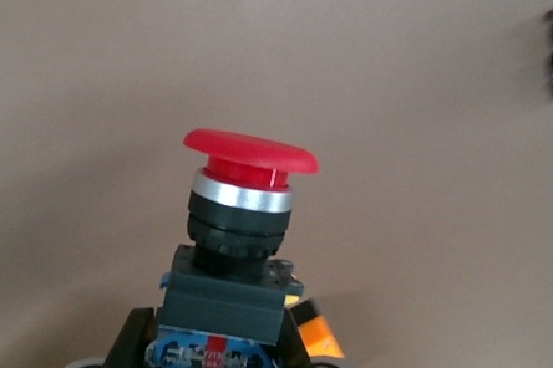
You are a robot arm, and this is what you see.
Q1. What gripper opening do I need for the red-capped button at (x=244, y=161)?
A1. 14 mm

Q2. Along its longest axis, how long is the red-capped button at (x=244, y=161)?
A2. 31 mm

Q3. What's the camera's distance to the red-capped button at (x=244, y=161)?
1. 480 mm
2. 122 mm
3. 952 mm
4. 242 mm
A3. 2.

